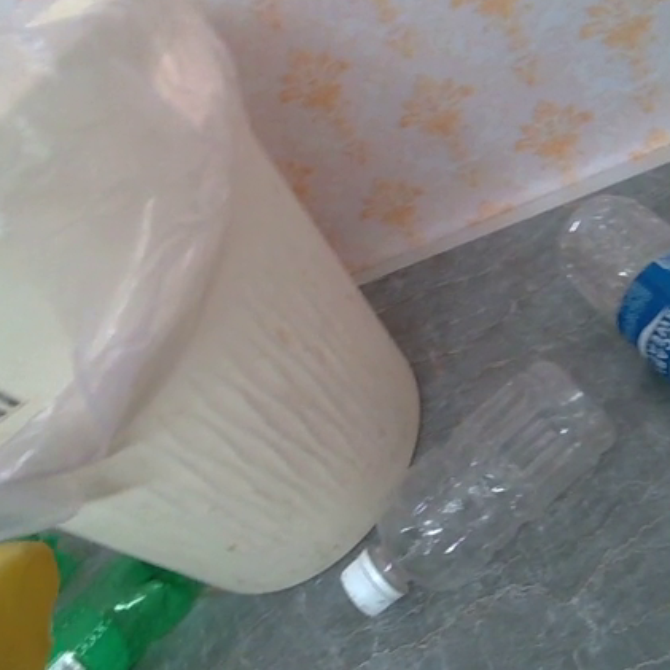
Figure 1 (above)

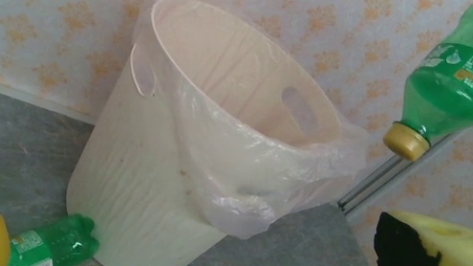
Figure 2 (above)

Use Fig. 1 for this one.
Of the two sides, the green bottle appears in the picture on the left.
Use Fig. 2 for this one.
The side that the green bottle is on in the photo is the right.
